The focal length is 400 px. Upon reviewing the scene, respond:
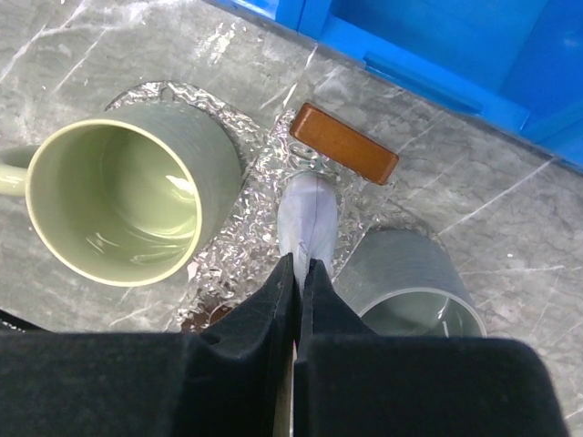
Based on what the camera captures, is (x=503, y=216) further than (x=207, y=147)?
Yes

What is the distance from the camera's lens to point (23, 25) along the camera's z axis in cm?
27.0

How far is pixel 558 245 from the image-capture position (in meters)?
0.299

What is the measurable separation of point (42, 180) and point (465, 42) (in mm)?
268

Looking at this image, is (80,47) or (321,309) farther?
(80,47)

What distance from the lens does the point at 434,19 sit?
0.253 meters

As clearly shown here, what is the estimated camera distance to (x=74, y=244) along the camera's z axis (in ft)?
0.749

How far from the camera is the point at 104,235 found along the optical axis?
25.4cm

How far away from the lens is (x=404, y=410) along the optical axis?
0.029m

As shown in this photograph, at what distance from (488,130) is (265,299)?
0.799ft

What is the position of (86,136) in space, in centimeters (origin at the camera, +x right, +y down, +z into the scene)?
(-11.0, -4.5, 22.1)

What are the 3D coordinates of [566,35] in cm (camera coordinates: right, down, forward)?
(15.5, -10.3, 21.1)

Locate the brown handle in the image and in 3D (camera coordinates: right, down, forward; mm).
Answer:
(343,144), at (28, -39, 206)

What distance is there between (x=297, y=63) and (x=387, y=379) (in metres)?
0.265

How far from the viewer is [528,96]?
226mm

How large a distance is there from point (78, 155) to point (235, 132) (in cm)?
9.9

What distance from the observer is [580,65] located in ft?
0.624

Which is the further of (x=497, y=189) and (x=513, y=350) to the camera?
(x=497, y=189)
